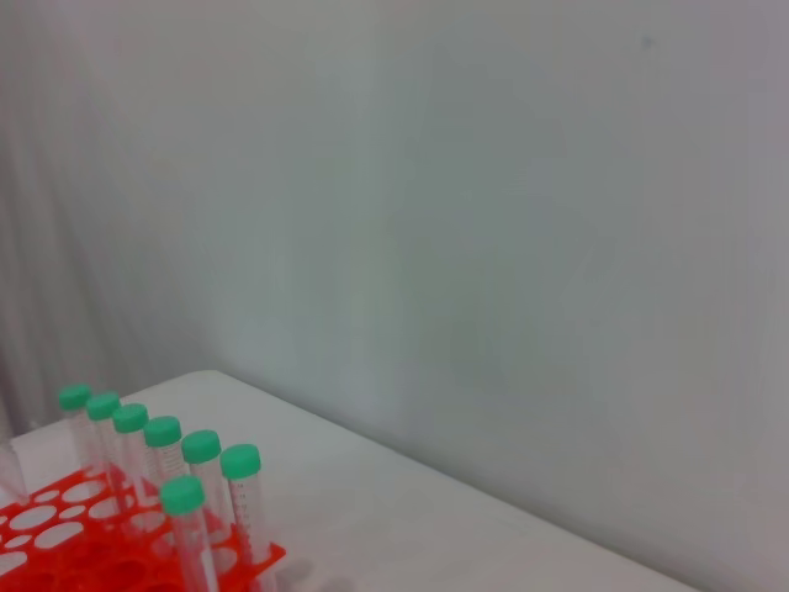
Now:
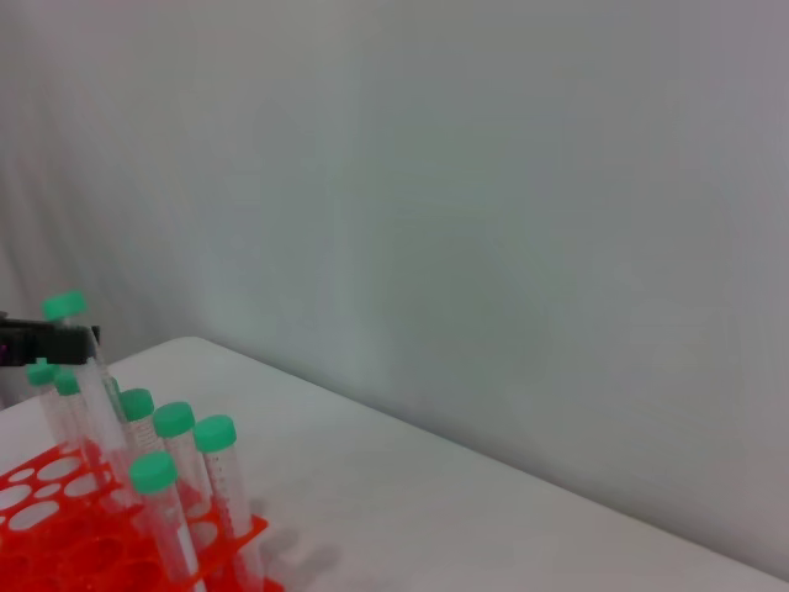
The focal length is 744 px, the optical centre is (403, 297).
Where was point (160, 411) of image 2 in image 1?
[189, 438]
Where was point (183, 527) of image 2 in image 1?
[206, 550]
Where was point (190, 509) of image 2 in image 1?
[212, 535]
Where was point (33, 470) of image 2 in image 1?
[58, 492]
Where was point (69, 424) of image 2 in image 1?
[96, 448]
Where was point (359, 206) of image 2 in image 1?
[382, 250]
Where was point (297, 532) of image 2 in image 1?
[310, 563]
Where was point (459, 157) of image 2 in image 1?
[480, 207]
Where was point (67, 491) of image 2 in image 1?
[91, 513]
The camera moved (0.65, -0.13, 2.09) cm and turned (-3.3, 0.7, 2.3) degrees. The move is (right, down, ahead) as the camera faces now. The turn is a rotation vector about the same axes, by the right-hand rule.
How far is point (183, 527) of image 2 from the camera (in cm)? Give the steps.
In image 1: (206, 550)
Lens distortion: small
Without the rotation = (206, 550) rotated by (3.3, -0.7, -2.3) degrees = (209, 511)
Shift in x = 209 - 183 = 26 px
Pixels from centre = 209 - 403 = -194 px
Depth = (focal length * move right - pixels from centre * move ahead) / shift = (744 * 0.65 - (-194) * 2.09) / 26 = (483.6 - (-405.46)) / 26 = 889.06 / 26 = 34.2 cm
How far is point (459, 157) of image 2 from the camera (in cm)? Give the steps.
In image 1: (480, 207)
Lens distortion: small
Without the rotation = (480, 207) rotated by (3.3, -0.7, -2.3) degrees = (467, 160)
Shift in x = 467 - 459 = 8 px, too small to triangulate
Estimated depth ≈ 45.4 cm
